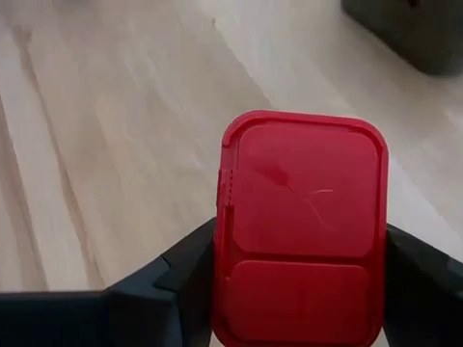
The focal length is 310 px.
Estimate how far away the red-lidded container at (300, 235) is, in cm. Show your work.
Actual span ≈ 4.5 cm
Edge pixels: (217, 228), (385, 232)
Span in pixels = √((385 − 217)² + (232 − 228)²) = 168 px
Depth = focal length × actual span / span in pixels = 310 × 4.5 / 168 = 8.3 cm
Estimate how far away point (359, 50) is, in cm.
24.5
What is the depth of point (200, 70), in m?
0.280
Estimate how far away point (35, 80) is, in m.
0.334
